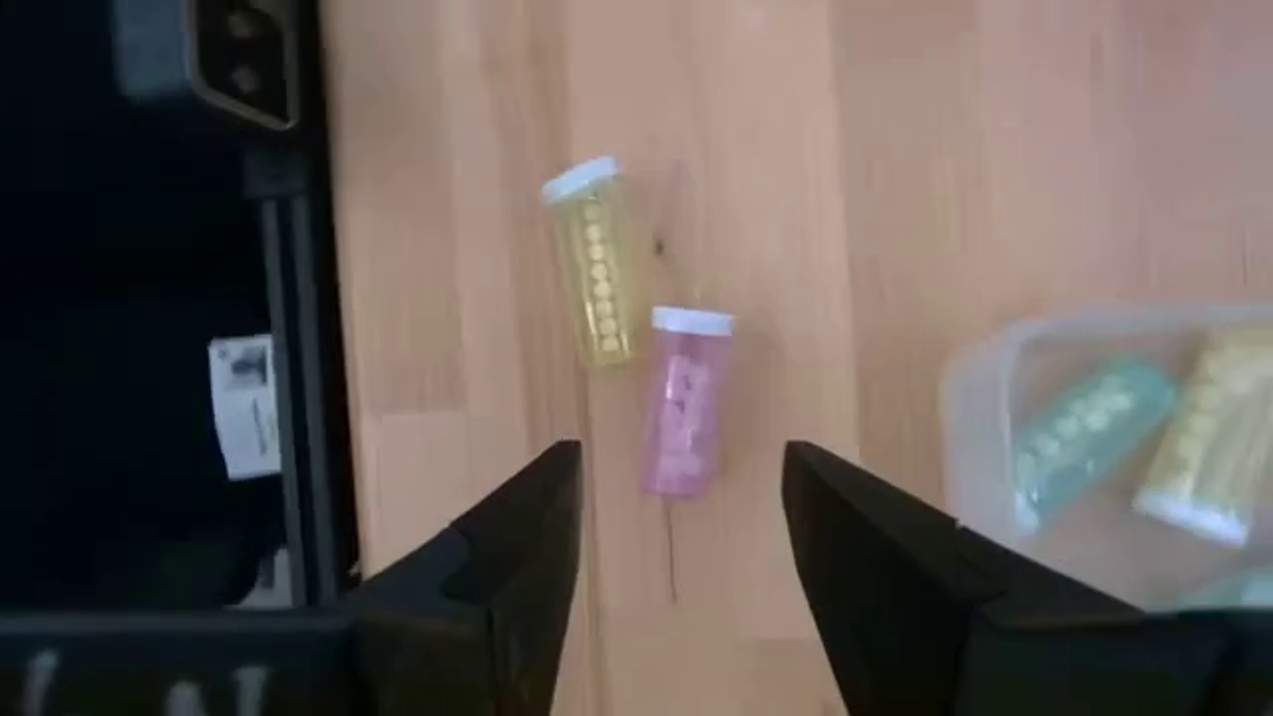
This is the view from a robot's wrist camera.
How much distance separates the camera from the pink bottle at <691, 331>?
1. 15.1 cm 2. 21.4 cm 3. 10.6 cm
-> 2. 21.4 cm
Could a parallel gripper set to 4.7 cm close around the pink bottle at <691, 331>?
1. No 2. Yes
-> 2. Yes
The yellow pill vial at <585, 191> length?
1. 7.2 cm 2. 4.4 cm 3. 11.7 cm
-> 1. 7.2 cm
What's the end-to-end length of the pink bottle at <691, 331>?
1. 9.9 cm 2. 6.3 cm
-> 2. 6.3 cm
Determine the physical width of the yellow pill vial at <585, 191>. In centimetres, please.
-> 2.5 cm
